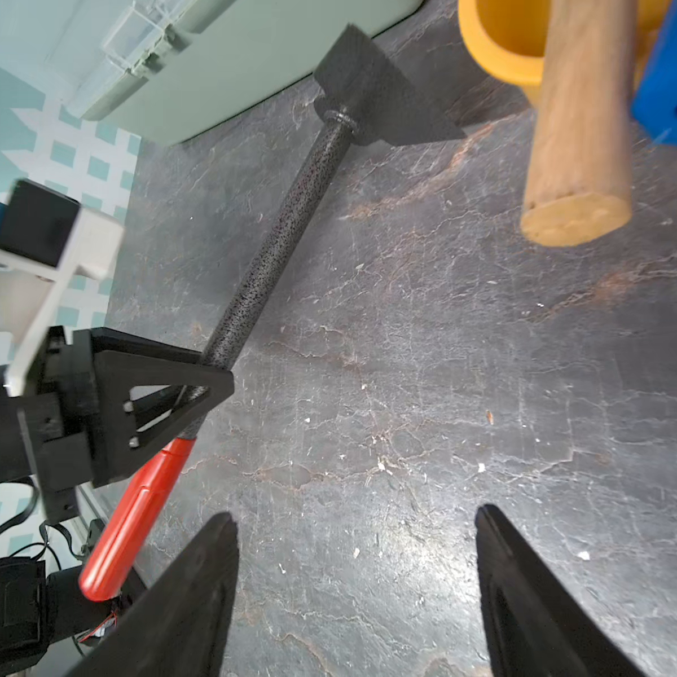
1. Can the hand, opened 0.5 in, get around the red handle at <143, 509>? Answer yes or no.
No.
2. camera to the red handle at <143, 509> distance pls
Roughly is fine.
Around 0.24 m.
